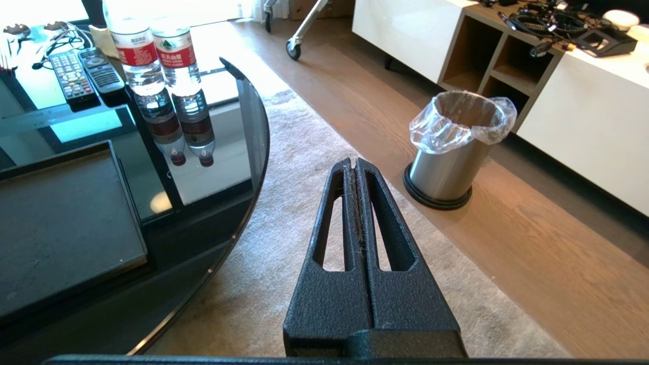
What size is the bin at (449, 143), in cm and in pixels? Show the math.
Real span ≈ 36.1 cm
Opposite edges: (416, 199), (479, 95)
Span in the image = √((479 − 416)² + (199 − 95)²) = 122 px
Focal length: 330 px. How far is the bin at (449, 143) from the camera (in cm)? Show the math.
Distance from the camera = focal length × real span / span in the image = 330 × 36.1 / 122 = 97.6 cm
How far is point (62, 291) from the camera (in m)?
0.33
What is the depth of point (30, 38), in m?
0.78
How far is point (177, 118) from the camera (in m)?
0.58
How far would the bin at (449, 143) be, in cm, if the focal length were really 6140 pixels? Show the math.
Distance from the camera = focal length × real span / span in the image = 6140 × 36.1 / 122 = 1816.8 cm
